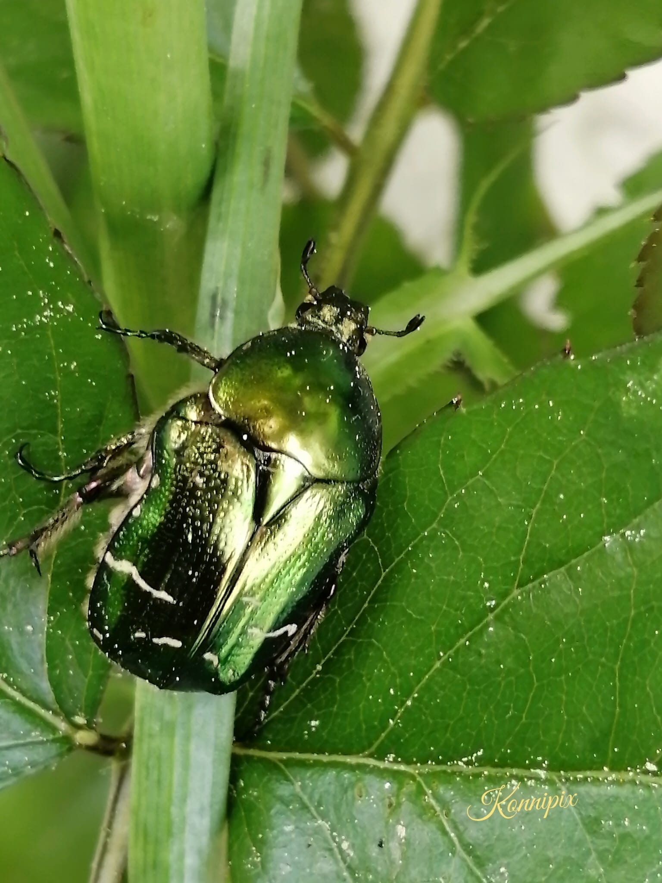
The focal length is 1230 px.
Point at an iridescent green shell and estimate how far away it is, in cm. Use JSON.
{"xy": [242, 516], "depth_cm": 4.9}
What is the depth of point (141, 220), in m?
0.048
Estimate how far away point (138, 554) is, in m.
0.048
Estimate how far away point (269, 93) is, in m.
0.045
